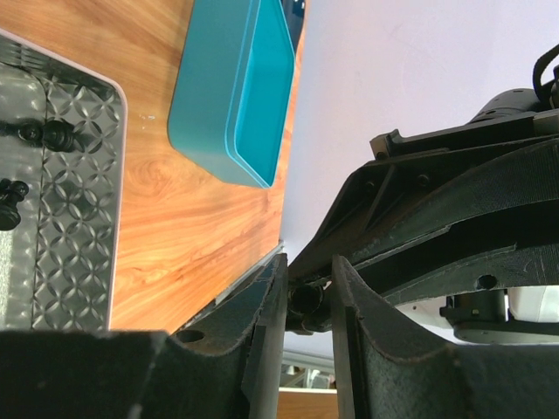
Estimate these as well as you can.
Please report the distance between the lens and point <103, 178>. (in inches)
7.9 inches
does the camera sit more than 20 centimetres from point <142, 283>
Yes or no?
yes
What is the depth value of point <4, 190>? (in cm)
18.6 centimetres
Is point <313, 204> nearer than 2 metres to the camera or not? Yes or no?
yes
